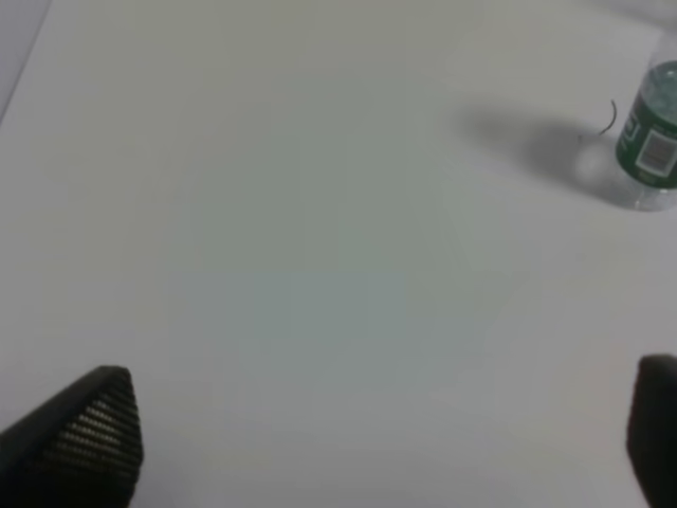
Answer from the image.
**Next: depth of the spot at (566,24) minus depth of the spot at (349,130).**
Approx. 8.0 cm.

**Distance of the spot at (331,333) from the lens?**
Approx. 39.3 cm.

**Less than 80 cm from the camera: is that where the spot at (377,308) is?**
Yep.

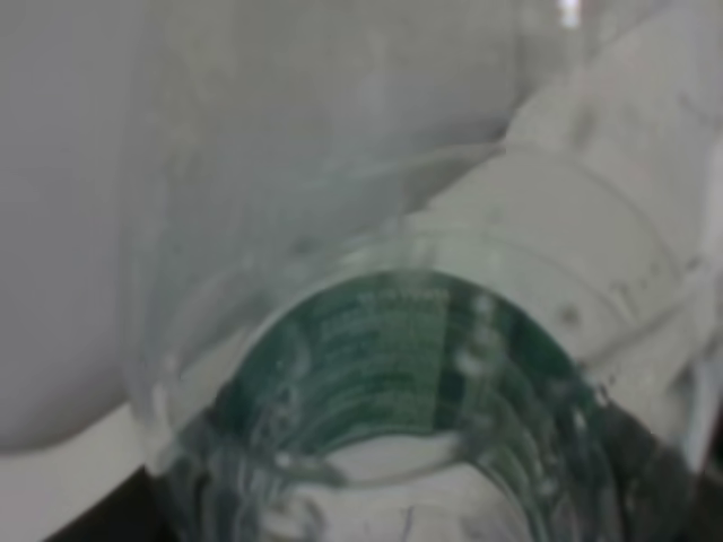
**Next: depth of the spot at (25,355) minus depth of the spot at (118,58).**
Approx. 5.6 cm.

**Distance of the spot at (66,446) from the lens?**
Approx. 36.4 cm.

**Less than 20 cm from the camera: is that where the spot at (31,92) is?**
Nope.

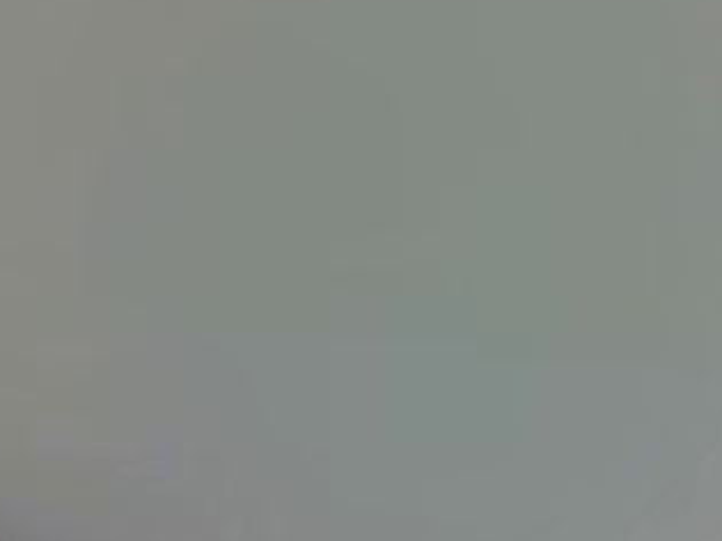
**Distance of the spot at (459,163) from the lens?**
Approx. 45.5 cm.

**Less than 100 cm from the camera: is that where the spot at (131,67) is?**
Yep.

